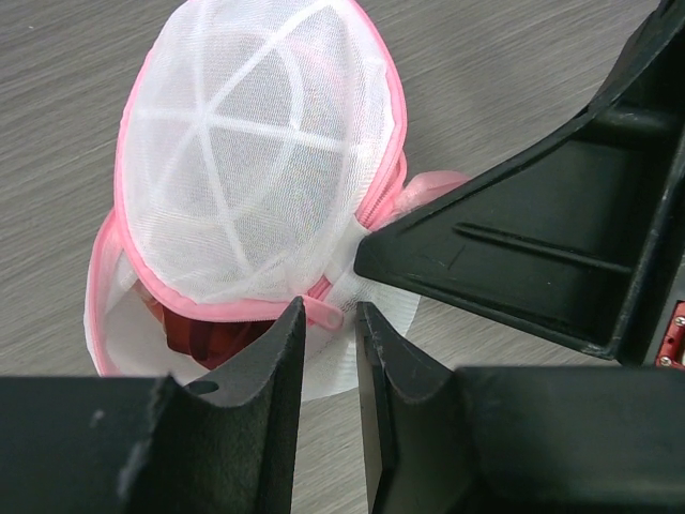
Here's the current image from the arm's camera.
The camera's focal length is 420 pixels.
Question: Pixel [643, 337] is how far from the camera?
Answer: 4.0 inches, roughly.

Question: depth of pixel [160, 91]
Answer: That's 6.5 inches.

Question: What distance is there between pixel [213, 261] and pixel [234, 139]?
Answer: Around 1.8 inches.

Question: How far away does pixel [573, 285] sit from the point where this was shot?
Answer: Roughly 4.7 inches.

